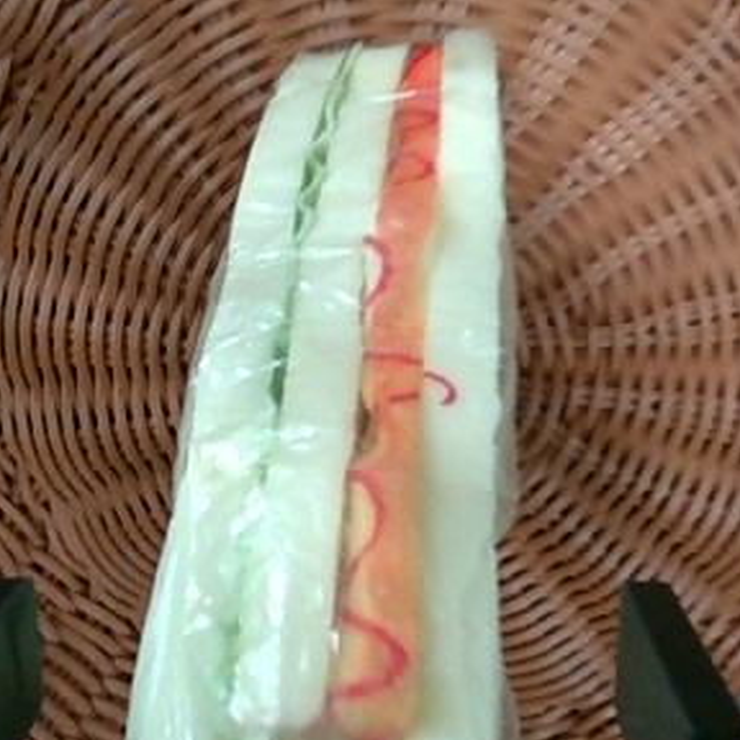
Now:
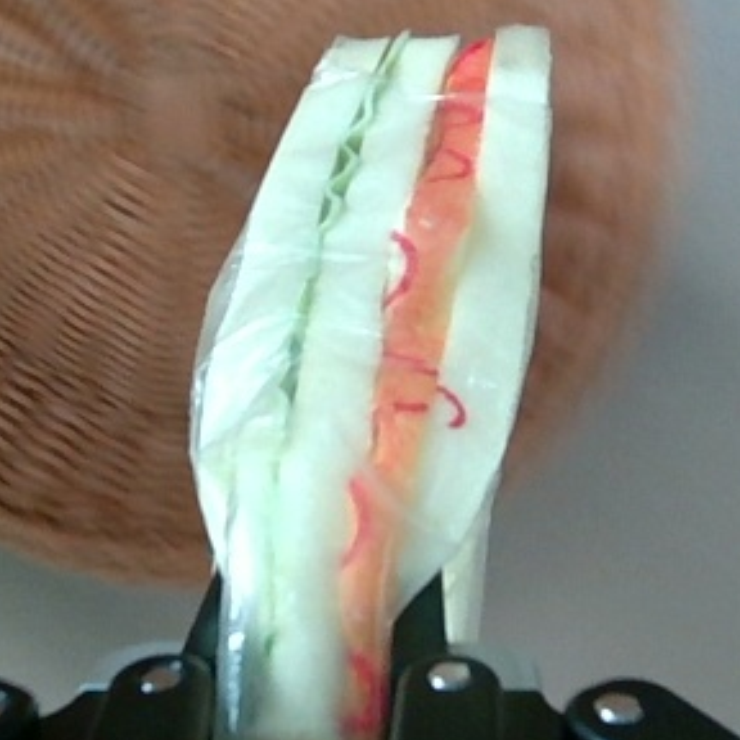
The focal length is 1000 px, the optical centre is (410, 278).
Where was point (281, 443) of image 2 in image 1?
moved
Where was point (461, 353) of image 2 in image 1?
moved
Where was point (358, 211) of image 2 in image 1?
moved
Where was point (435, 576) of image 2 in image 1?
moved
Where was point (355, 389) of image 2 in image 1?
moved
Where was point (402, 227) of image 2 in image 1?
moved
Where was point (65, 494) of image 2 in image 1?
out of view
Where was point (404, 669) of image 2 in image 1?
on the gripper
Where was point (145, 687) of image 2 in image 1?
on the gripper
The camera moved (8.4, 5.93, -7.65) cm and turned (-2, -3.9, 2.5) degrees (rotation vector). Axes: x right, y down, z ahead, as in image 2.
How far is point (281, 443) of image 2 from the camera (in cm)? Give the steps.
Same point in image 1: it moved, so can't triangulate
Depth by eye ≈ 13.7 cm
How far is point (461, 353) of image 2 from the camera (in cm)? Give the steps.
Same point in image 1: it moved, so can't triangulate
Depth by eye ≈ 14.6 cm
